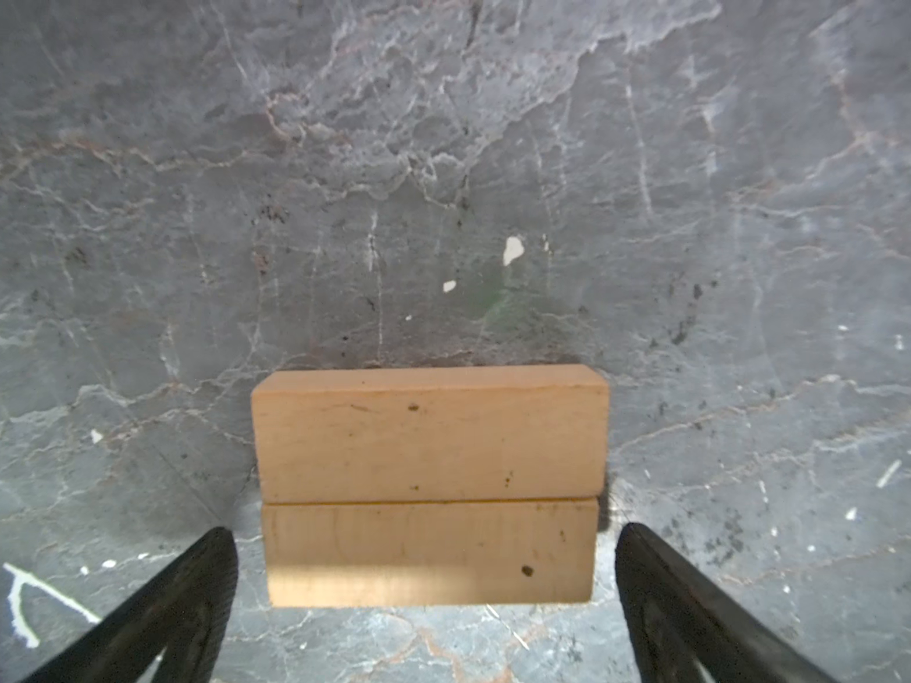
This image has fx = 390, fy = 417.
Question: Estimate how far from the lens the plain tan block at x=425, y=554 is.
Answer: The plain tan block at x=425, y=554 sits 88 millimetres from the camera.

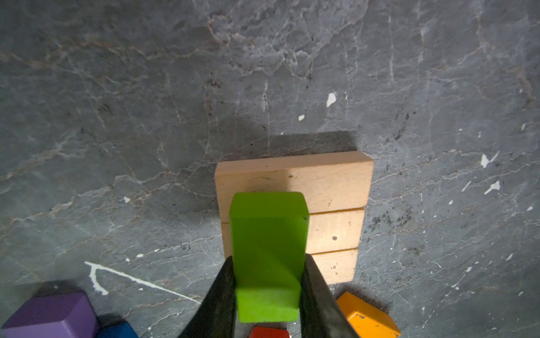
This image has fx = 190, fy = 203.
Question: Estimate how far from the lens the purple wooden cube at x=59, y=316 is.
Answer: The purple wooden cube at x=59, y=316 sits 100 millimetres from the camera.

